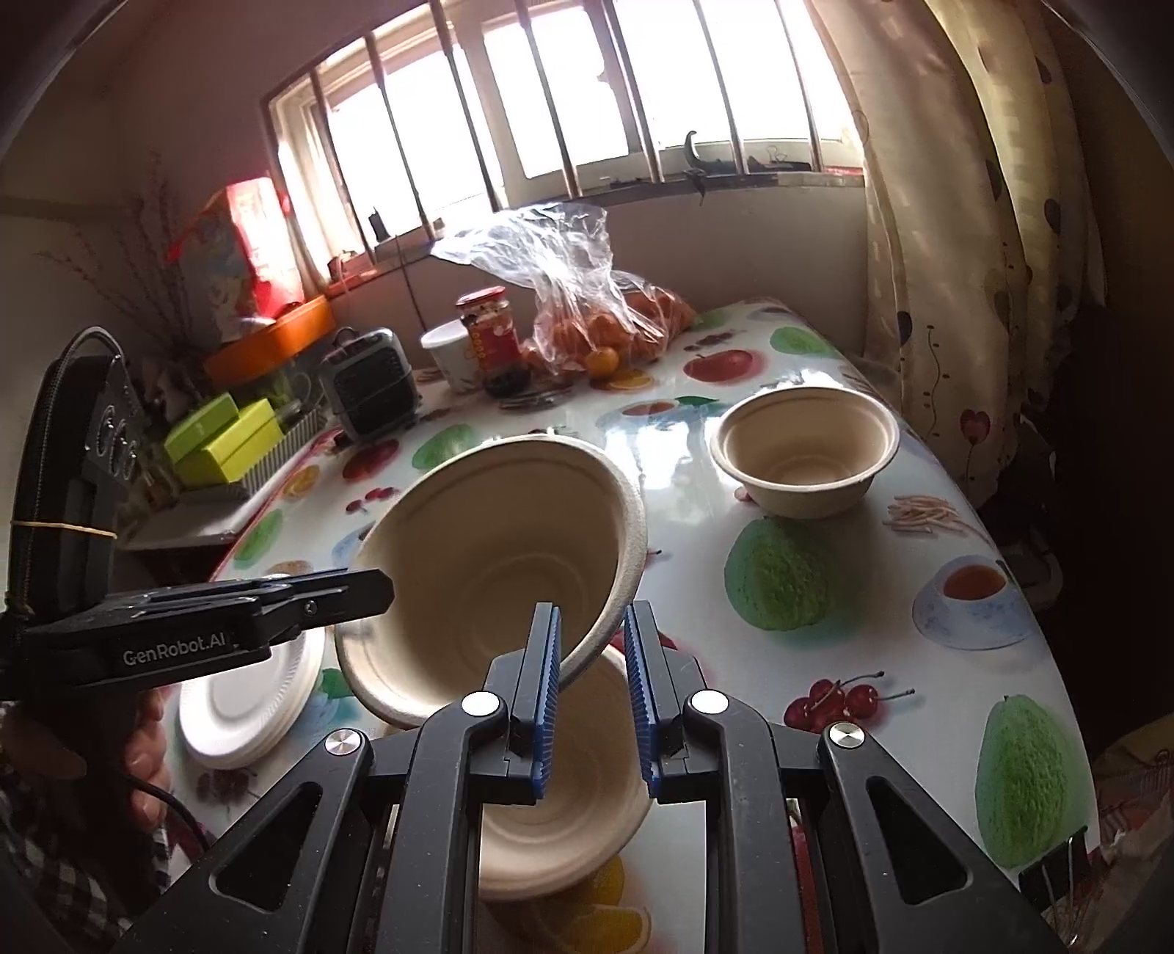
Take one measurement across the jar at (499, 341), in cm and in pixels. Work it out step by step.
Actual span ≈ 5.8 cm
Edge pixels: (472, 350), (517, 336)
Span in pixels = √((517 − 472)² + (350 − 336)²) = 47 px
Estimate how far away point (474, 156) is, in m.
0.608
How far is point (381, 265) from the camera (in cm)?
73.5
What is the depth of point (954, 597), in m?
0.191
